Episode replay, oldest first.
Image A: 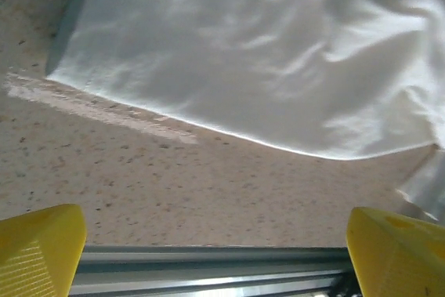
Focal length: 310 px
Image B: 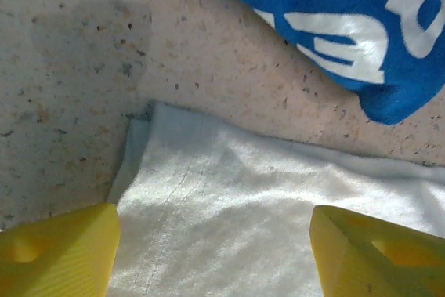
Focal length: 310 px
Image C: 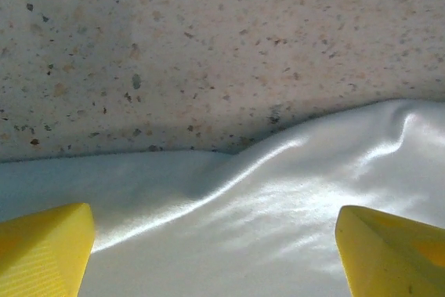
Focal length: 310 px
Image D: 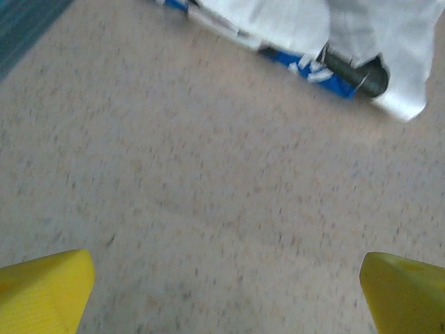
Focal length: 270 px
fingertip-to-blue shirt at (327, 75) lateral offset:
Right 0.09 meters
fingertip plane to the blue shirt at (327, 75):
0.19 meters
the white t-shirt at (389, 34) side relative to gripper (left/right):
Right
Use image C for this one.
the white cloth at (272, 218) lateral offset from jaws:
Right 0.03 meters
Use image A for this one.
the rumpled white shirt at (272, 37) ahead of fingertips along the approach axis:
0.11 meters
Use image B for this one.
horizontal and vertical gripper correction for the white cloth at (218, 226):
Right 0.00 meters, down 0.02 meters
